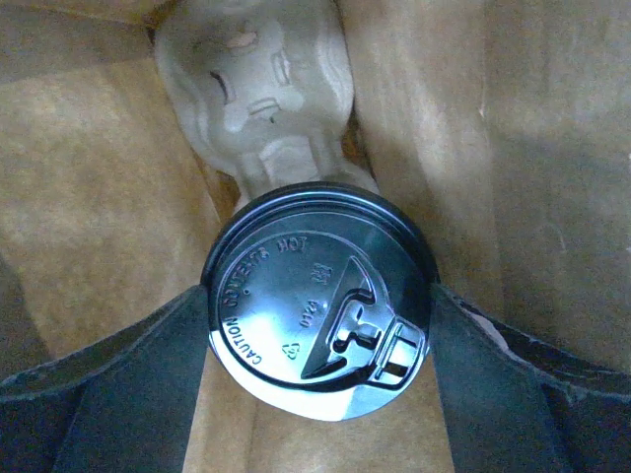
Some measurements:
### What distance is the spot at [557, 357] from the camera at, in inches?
around 3.3 in

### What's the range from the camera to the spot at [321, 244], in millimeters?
around 142 mm

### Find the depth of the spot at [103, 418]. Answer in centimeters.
around 6.1 cm

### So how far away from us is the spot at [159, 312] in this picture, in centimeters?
around 11.1 cm

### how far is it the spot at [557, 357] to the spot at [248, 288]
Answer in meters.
around 0.094 m

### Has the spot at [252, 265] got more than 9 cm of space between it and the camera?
yes

